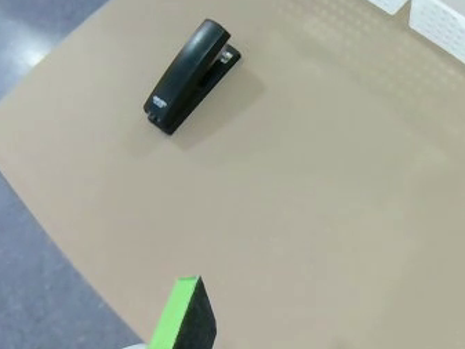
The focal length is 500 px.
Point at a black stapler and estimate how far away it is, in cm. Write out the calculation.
Position in the image: (206, 55)
Endpoints: (149, 120), (228, 32)
Size in pixels = √((228 − 149)² + (120 − 32)²) = 118 px
Actual size ≈ 11.8 cm
Depth = focal length × actual size / size in pixels = 500 × 11.8 / 118 = 50.0 cm
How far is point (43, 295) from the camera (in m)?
1.30
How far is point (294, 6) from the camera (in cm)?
57.4
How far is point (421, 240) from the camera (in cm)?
46.1
